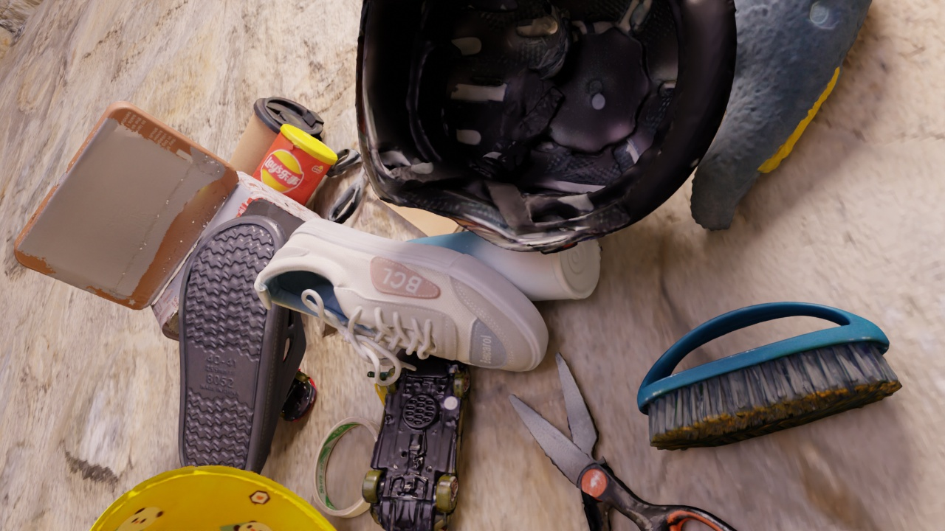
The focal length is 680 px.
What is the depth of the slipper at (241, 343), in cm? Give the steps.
Opposite edges: (243, 215), (241, 469)
Actual size across the view ≈ 24.6 cm
Size in the image = sqrt((243 - 241)^2 + (469 - 215)^2) = 254 px
Distance = focal length * actual size / size in the image = 680 * 24.6 / 254 = 65.9 cm
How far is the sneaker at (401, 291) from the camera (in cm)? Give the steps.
Opposite edges: (255, 278), (547, 348)
Actual size across the view ≈ 23.3 cm
Size in the image = sqrt((547 - 255)^2 + (348 - 278)^2) = 300 px
Distance = focal length * actual size / size in the image = 680 * 23.3 / 300 = 52.8 cm
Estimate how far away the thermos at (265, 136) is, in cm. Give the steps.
Opposite edges: (283, 97), (250, 174)
Actual size across the view ≈ 10.6 cm
Size in the image = sqrt((283 - 250)^2 + (174 - 97)^2) = 84 px
Distance = focal length * actual size / size in the image = 680 * 10.6 / 84 = 85.8 cm
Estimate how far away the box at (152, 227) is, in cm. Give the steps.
Opposite edges: (32, 214), (315, 214)
Actual size across the view ≈ 28.4 cm
Size in the image = 315 - 32 = 283 px
Distance = focal length * actual size / size in the image = 680 * 28.4 / 283 = 68.2 cm
